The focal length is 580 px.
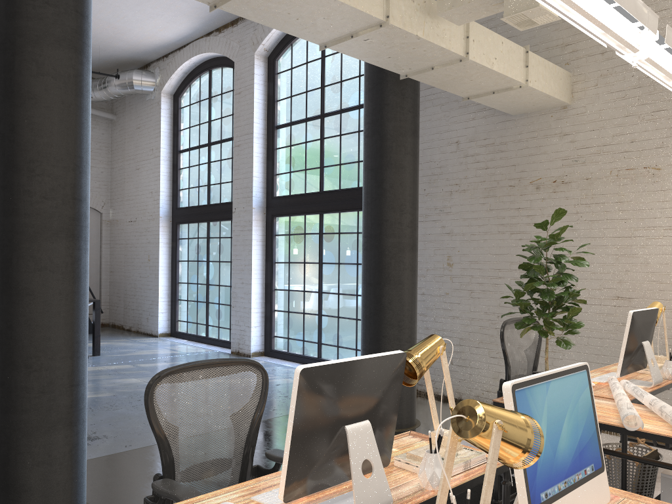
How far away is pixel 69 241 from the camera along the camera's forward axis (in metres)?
3.23

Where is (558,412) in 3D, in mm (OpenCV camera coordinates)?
(621, 423, 1627)

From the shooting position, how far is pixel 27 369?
310cm

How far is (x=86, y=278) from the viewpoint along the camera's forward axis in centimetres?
338

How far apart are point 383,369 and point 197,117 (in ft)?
32.4

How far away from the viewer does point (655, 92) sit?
194 inches

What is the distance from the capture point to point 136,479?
400cm

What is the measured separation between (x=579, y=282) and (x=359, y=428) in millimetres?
4176

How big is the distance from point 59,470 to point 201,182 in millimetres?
8038

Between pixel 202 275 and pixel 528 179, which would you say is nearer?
pixel 528 179

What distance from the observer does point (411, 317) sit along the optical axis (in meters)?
5.32

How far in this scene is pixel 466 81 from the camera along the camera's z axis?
4.75 meters

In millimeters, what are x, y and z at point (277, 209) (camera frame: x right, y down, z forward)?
(-911, -796, 9028)

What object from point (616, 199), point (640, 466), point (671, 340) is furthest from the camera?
point (616, 199)

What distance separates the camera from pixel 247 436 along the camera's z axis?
258cm

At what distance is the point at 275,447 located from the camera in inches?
186

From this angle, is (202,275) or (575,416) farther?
(202,275)

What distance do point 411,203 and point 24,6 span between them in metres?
3.33

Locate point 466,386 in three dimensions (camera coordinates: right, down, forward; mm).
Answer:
(1398, 1350, 6243)

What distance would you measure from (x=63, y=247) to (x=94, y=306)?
6262 millimetres

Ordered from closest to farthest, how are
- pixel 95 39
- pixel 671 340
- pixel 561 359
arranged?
pixel 671 340, pixel 561 359, pixel 95 39

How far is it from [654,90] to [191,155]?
26.8 ft

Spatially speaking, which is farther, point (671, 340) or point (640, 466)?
point (671, 340)
